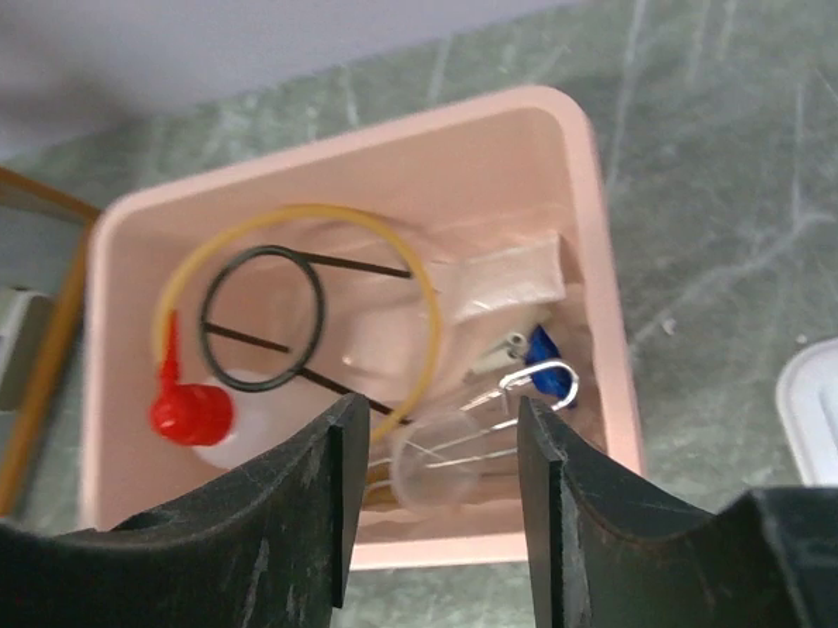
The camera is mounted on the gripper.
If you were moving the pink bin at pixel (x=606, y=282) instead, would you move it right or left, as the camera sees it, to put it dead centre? left
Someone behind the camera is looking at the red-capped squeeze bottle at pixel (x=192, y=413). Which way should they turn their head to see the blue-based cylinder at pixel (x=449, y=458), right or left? right
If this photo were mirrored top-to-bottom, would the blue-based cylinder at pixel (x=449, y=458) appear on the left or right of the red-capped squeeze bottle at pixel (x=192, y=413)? right
